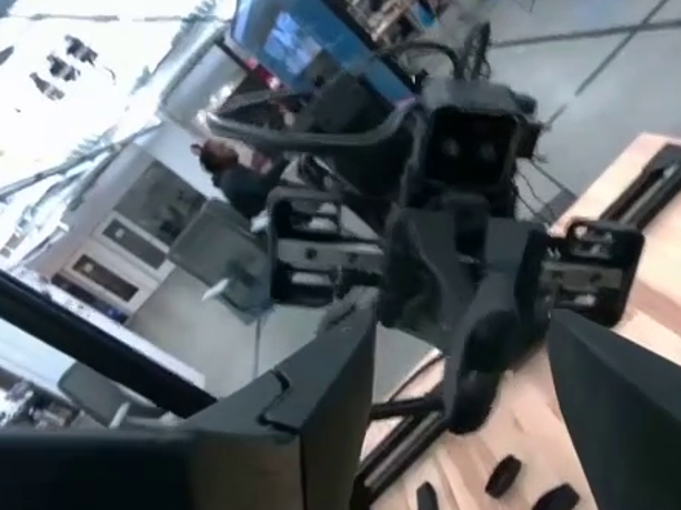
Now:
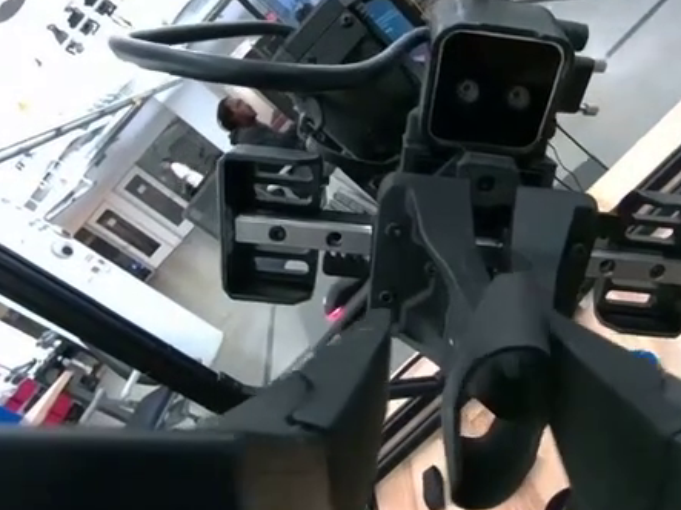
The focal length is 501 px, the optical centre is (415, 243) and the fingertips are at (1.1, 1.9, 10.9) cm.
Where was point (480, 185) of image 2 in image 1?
[461, 216]
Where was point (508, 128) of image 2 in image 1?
[479, 173]
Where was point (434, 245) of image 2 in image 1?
[430, 260]
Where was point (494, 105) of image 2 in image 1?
[469, 156]
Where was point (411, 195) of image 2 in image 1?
[411, 224]
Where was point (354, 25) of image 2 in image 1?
[360, 92]
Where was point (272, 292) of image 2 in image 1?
[304, 300]
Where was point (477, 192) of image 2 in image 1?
[459, 222]
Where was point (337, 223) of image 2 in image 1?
[353, 246]
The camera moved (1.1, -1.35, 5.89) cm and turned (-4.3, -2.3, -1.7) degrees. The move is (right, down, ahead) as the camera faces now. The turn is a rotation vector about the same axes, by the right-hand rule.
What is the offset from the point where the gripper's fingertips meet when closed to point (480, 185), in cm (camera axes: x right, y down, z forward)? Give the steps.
In image 1: (461, 216)
Lens distortion: small
Corrected for the turn = (461, 216) rotated by (4.3, 2.3, 1.7) degrees = (483, 180)
Disparity in y = 180 - 185 = -5 px, too small to triangulate
Estimated depth ≈ 17.7 cm
Right of the camera = (x - centre x) * depth / focal length = (480 - 415) * 17.7 / 501 = 2.3 cm
Down from the camera = (y - centre y) * depth / focal length = (185 - 243) * 17.7 / 501 = -2.0 cm
Offset = (right, down, depth) - fingertips = (2.3, -2.0, 17.7) - (1.1, 1.9, 10.9) = (1.2, -3.9, 6.8) cm
Between the fingers? no
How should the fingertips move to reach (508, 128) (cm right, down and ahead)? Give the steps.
In image 1: (479, 173)
Lens distortion: small
Corrected for the turn = (479, 173) rotated by (4.3, 2.3, 1.7) degrees = (503, 136)
Disparity in y = 136 - 128 = 8 px, too small to triangulate
Estimated depth ≈ 19.2 cm
Right of the camera = (x - centre x) * depth / focal length = (508 - 415) * 19.2 / 501 = 3.6 cm
Down from the camera = (y - centre y) * depth / focal length = (128 - 243) * 19.2 / 501 = -4.4 cm
Offset = (right, down, depth) - fingertips = (3.6, -4.4, 19.2) - (1.1, 1.9, 10.9) = (2.5, -6.3, 8.3) cm
Between the fingers? no
